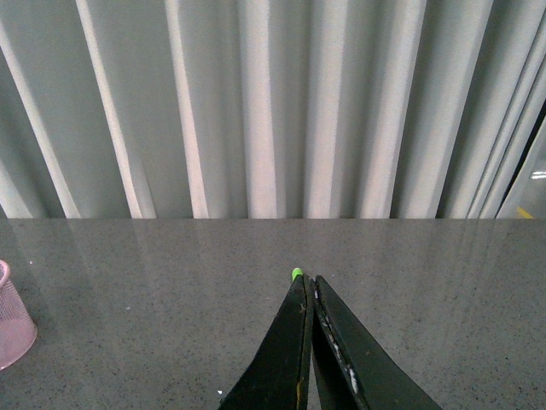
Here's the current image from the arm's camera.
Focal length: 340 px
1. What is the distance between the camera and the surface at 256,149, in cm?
Approximately 60.9 cm
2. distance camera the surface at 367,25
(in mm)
Approximately 524 mm
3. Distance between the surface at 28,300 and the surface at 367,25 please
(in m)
Approximately 0.647 m
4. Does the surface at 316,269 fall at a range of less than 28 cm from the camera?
No
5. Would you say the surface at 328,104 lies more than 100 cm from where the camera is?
No
